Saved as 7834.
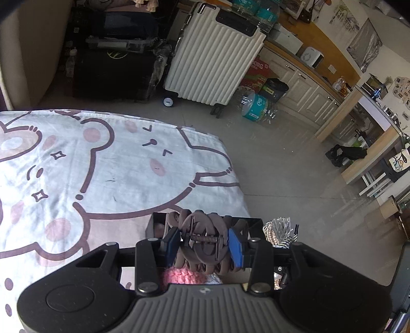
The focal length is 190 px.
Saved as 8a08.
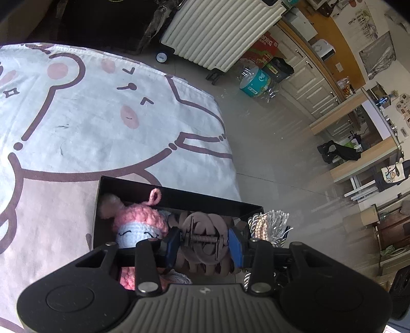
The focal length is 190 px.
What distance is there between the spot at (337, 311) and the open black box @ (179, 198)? around 168 mm
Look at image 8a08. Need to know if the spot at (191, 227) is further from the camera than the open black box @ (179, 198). no
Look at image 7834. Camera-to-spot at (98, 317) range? around 41 mm
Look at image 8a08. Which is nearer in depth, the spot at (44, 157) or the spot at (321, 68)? the spot at (44, 157)
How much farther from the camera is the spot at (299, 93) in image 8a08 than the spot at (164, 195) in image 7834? 1119 mm
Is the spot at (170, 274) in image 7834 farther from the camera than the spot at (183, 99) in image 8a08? no
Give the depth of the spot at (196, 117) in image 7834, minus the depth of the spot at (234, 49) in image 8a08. 236 mm
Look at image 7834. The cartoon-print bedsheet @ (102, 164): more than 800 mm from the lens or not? no
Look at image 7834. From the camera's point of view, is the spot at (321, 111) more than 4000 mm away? no
